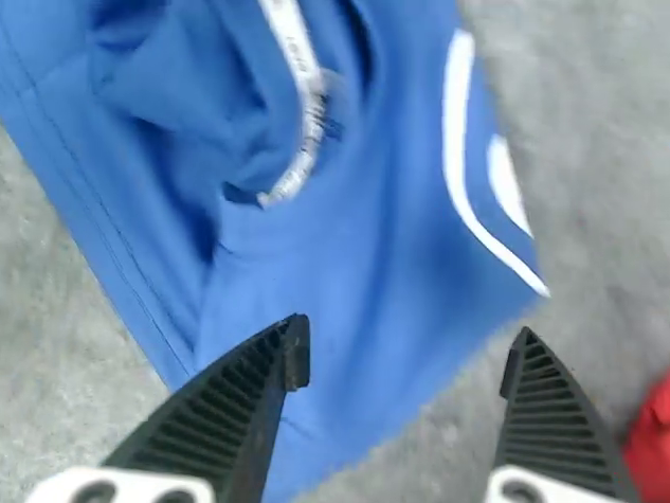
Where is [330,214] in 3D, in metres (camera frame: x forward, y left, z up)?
(0.183, 0.002, 0.014)

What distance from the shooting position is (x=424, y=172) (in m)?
0.18

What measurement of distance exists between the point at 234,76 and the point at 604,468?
0.501ft

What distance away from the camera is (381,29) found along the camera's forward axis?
0.537 ft

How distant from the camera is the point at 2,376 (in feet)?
0.69

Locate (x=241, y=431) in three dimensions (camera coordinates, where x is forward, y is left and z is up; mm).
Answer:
(89, 17, -33)

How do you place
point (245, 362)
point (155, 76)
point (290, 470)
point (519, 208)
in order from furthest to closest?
point (290, 470), point (519, 208), point (155, 76), point (245, 362)

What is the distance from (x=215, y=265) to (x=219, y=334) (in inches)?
1.14

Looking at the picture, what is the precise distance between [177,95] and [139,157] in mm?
32

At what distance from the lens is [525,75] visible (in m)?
0.20

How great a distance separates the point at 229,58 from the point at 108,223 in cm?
8.3

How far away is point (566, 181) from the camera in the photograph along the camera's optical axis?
0.21 m

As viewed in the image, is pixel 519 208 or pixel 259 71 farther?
pixel 519 208

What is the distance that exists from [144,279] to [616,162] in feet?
0.68

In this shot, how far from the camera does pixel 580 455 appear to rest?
0.263 feet

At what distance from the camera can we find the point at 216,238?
0.634ft

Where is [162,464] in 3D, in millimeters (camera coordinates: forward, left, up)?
(79, 28, -35)

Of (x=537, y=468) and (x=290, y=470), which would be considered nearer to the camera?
(x=537, y=468)

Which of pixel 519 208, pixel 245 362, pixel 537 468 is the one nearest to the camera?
pixel 537 468

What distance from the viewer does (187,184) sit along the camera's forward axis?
188 mm

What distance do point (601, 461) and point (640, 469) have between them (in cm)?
17.6

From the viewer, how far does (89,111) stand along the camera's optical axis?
181 millimetres

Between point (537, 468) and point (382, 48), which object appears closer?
point (537, 468)
